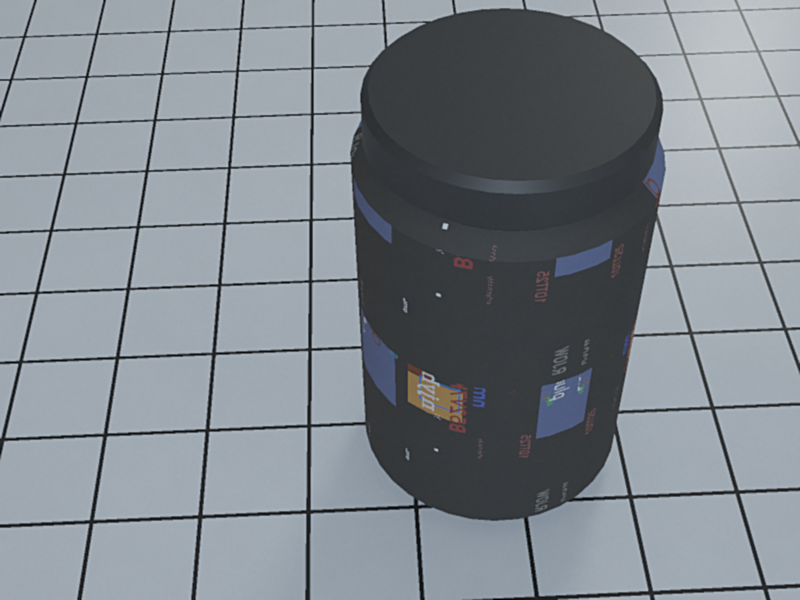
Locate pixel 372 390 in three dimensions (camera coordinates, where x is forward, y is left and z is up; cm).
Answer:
(34.1, 0.8, -2.6)

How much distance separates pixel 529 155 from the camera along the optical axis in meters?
0.266

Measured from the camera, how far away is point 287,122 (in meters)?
0.491

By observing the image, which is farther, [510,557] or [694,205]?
[694,205]

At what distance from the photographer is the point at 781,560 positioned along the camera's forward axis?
34.5 cm

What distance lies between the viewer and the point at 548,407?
31.2cm

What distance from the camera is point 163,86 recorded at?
50.9cm

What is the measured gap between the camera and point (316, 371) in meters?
0.397

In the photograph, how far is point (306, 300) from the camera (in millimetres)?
420

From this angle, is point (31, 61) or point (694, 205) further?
point (31, 61)

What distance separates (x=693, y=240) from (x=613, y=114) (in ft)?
0.572

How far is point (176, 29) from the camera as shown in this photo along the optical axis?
539 mm

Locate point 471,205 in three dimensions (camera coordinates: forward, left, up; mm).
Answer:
(265, -16, 21)

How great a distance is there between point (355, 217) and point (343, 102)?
207 mm

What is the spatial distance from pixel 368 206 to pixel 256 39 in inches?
10.67

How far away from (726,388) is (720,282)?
50mm

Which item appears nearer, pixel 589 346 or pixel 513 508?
pixel 589 346
